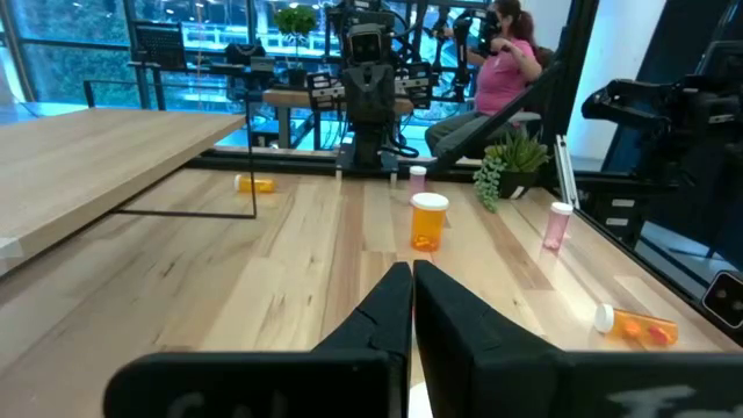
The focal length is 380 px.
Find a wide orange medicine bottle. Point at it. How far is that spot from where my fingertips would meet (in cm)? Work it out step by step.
Where the fingertips would meet: at (410, 278), depth ~ 11.0 cm
Wide orange medicine bottle: at (430, 202), depth ~ 47.0 cm
Forward = object depth - fingertip depth = 47.0 - 11.0 = 36.0 cm
Right of the fingertips ~ 5.8 cm
Down from the fingertips ~ -3.2 cm
Distance = sqrt(forward**2 + right**2 + down**2) = sqrt(36.0**2 + 5.8**2 + (-3.2)**2) = 36.6 cm
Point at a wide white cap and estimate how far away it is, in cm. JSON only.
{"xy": [561, 208], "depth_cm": 49.8}
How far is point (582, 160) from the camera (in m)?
3.799
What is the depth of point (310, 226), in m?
0.535
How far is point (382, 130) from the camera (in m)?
0.725
